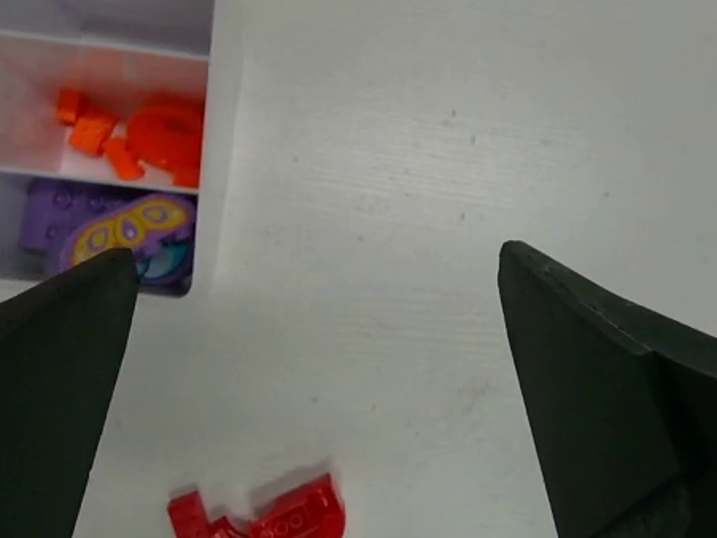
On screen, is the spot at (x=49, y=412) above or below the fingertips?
Below.
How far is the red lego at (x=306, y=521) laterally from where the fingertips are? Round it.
Left: 0.01 m.
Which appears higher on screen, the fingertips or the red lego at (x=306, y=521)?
The fingertips.
